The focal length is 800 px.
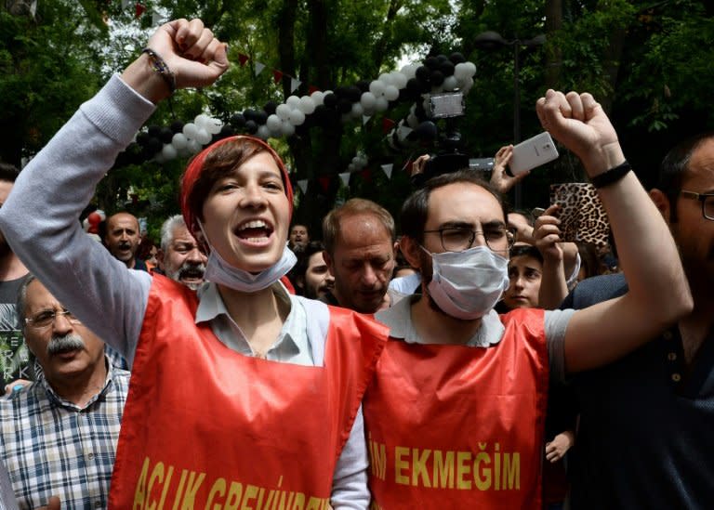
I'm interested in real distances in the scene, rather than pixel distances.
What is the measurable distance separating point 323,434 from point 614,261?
19.2 feet

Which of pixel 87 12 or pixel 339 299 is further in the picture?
pixel 87 12

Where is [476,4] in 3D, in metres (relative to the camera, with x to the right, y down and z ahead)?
(2.64, -5.54, 17.55)

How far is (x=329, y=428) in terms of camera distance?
212 centimetres

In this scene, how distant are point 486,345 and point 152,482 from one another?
3.32ft

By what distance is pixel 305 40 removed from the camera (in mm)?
19812

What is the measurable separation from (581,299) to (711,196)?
479 millimetres

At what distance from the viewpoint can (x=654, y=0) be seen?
1388 cm

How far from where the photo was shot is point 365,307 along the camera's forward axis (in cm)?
379

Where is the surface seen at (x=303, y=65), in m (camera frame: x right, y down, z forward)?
(-1.26, -4.48, 18.78)

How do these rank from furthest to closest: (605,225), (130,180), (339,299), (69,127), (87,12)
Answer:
(130,180), (87,12), (339,299), (605,225), (69,127)

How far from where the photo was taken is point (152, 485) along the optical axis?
6.59 ft

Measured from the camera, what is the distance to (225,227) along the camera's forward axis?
2.16 meters

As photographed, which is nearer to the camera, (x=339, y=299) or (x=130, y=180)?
(x=339, y=299)

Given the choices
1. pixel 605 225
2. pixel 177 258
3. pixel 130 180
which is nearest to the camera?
pixel 605 225

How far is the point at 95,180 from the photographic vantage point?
189cm

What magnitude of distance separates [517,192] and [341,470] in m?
10.0

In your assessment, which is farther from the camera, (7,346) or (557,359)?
(7,346)

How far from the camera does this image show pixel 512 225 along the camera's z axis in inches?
164

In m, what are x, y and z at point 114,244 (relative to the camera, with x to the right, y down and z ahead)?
(-2.26, -0.10, 7.43)

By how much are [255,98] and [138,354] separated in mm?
18154

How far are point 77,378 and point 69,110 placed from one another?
9014mm

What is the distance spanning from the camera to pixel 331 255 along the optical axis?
3.99 metres
